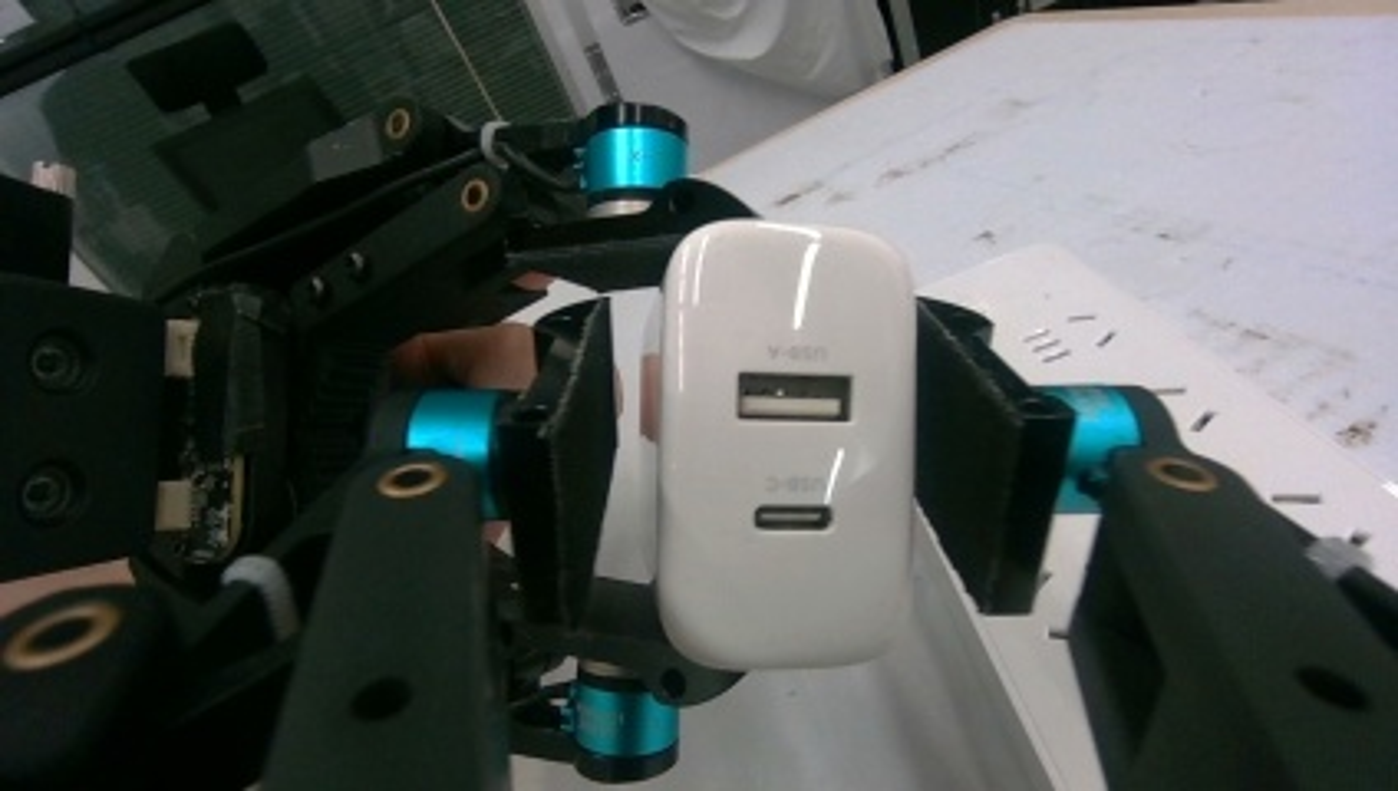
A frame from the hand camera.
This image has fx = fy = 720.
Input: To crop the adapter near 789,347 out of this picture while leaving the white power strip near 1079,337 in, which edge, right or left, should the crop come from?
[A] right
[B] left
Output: B
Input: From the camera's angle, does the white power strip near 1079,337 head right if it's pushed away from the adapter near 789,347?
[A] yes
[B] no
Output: A
